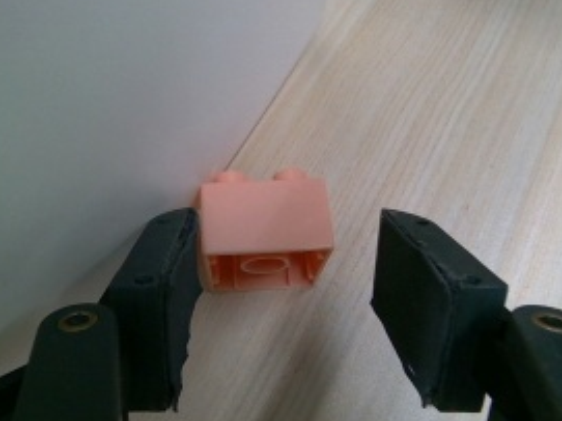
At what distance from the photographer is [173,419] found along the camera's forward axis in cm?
11.7

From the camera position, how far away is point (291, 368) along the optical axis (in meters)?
0.125

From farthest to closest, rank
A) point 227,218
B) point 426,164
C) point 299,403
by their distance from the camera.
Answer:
1. point 426,164
2. point 299,403
3. point 227,218

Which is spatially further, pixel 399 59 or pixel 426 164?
pixel 399 59

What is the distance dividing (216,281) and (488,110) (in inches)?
4.68

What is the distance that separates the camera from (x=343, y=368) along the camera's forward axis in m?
0.126

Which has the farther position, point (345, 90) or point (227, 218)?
point (345, 90)

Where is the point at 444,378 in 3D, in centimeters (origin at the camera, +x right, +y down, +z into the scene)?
(2.8, 2.8, 7.7)

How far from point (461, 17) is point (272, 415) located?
17.2 centimetres

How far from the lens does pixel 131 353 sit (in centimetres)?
7.4

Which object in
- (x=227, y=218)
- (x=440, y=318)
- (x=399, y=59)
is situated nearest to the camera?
(x=440, y=318)

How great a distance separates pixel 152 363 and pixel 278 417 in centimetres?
5.8

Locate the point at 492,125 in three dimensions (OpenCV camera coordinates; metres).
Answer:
(0.076, -0.031, 0.169)

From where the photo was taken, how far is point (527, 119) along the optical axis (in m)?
0.171

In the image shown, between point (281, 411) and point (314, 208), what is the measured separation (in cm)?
5.9

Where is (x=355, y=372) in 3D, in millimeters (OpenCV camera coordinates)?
(21, 45, 126)

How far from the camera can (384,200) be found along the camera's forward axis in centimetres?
15.2

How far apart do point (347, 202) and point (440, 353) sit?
3.11 inches

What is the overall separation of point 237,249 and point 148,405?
3.5cm

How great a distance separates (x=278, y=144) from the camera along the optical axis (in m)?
0.159

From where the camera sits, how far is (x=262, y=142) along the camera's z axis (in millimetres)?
159

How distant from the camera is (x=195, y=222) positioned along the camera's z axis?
0.097 meters

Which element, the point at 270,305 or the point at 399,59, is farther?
the point at 399,59
